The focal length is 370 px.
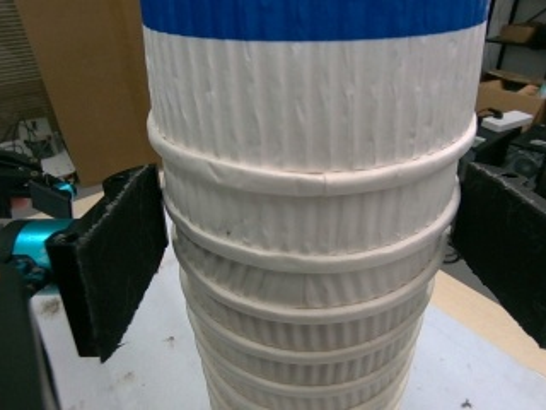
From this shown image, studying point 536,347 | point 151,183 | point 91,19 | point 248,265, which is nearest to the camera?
point 248,265

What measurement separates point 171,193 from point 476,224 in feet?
0.249

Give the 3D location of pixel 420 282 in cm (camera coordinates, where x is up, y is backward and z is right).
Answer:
(-1.7, -8.1, 3.3)

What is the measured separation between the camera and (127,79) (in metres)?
1.741

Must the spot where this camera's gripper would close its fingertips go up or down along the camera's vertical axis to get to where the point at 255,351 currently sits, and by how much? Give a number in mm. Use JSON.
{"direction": "down", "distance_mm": 26}

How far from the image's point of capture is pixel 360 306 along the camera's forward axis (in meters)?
0.075

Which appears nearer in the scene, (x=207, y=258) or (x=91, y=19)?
(x=207, y=258)

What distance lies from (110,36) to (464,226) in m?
1.857

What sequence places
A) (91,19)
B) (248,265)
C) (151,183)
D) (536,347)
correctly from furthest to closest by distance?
(91,19) > (536,347) > (151,183) > (248,265)

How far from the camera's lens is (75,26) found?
5.065 ft

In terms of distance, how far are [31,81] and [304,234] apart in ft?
8.191

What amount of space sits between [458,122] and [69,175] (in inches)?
81.72

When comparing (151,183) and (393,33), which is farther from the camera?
(151,183)

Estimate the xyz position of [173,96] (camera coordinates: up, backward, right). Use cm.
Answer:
(1.9, -6.5, -1.7)

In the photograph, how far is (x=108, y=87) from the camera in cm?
172.0

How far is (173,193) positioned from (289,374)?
0.050m

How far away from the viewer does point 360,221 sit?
6.5 centimetres

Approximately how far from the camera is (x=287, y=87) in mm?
54

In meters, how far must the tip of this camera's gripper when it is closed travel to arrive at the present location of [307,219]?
0.049

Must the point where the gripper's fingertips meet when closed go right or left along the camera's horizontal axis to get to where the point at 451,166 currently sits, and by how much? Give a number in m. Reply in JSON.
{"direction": "right", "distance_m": 0.024}

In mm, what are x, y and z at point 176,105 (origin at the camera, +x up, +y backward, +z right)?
(17, -65, -17)

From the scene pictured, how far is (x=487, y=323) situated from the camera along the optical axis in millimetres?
398

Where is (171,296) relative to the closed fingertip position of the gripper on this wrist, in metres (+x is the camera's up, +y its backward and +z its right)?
(-0.100, -0.323, -0.129)

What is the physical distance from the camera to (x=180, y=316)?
0.411 metres

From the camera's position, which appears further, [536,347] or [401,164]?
[536,347]

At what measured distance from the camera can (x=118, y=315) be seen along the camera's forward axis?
0.079 meters

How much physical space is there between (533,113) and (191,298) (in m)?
2.540
